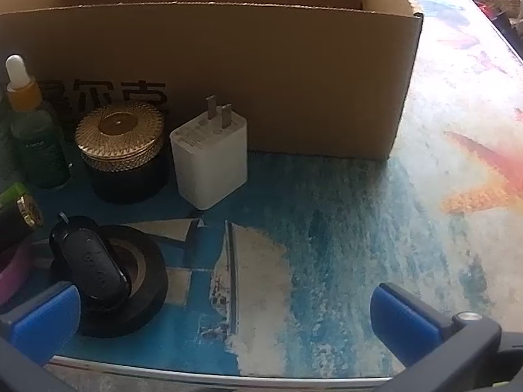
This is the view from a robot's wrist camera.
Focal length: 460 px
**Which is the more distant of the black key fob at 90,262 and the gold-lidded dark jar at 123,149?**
the gold-lidded dark jar

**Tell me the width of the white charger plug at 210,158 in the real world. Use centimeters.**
6.6 cm

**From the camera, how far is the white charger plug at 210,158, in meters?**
0.308 m

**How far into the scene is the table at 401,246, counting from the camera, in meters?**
0.293 m

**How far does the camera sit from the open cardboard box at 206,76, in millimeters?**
337 mm

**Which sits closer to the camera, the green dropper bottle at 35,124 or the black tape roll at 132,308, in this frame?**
the black tape roll

